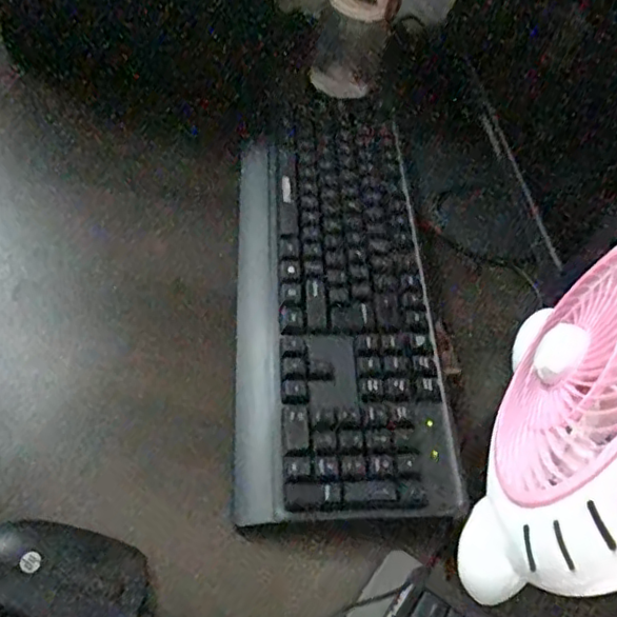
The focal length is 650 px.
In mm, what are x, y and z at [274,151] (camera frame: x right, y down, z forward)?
(-34, -155, 637)

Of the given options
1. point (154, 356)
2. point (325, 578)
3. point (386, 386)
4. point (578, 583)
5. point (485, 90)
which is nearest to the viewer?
point (578, 583)

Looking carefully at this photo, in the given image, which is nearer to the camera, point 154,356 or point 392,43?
point 154,356

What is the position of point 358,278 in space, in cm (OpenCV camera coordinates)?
(4.3, -2.6, 55.2)

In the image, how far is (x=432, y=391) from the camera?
48.9 centimetres

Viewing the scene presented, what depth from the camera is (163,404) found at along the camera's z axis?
20.02 inches

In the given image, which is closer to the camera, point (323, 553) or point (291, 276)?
point (323, 553)

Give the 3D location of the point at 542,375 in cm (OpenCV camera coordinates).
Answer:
(15.0, 4.3, 41.5)

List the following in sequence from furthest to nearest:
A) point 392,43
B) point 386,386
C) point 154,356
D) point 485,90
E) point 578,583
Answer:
1. point 392,43
2. point 485,90
3. point 154,356
4. point 386,386
5. point 578,583

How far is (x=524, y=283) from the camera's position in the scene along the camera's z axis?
62.0 cm

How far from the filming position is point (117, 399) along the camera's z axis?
0.51 metres

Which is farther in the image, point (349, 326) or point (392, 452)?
point (349, 326)

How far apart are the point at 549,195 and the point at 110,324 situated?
41.2 cm

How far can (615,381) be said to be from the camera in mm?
370

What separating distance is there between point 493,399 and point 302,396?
0.29 meters

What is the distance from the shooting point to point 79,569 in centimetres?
40.6

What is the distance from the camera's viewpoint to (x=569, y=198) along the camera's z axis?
0.57 metres

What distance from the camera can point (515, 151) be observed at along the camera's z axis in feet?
1.98

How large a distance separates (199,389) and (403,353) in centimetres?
16.4

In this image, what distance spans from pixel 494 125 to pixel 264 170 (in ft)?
0.73

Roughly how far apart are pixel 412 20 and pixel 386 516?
18.26 inches

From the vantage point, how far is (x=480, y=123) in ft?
2.05

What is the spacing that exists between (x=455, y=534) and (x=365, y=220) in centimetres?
28.3
